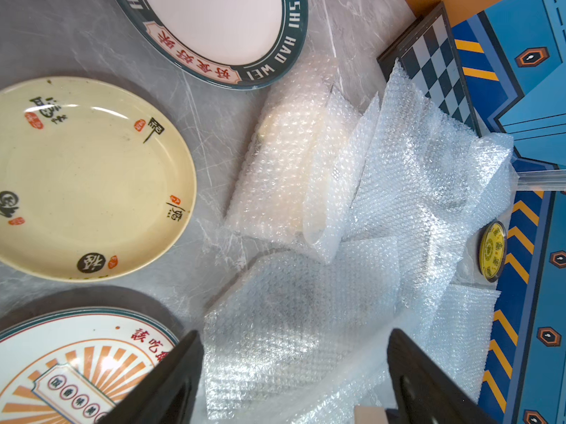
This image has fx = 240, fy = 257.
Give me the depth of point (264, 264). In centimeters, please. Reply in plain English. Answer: Point (264, 264) is at a depth of 29.4cm.
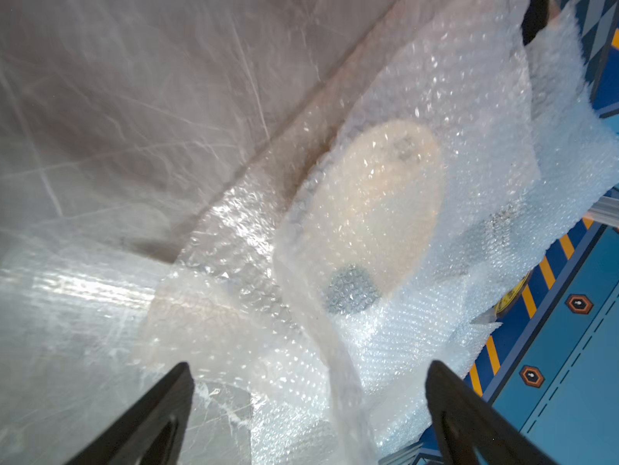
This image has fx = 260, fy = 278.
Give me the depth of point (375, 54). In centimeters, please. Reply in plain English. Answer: Point (375, 54) is at a depth of 16.2cm.
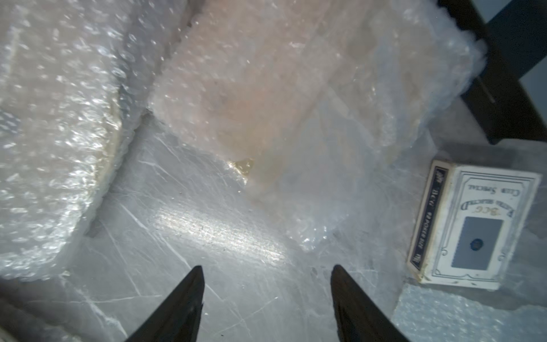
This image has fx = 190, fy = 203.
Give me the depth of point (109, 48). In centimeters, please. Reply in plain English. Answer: Point (109, 48) is at a depth of 11.4cm.
